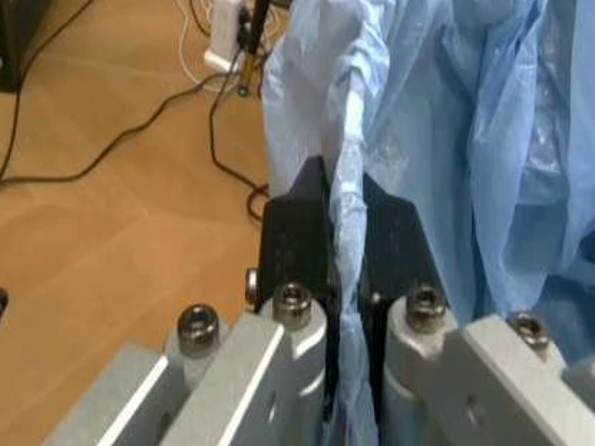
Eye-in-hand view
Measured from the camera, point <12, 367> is 0.67 metres away.
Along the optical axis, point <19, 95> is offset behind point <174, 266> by 0.17 metres.
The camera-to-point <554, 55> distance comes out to 0.16 metres.
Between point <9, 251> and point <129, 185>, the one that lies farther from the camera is point <129, 185>.
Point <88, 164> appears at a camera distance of 0.93 metres.
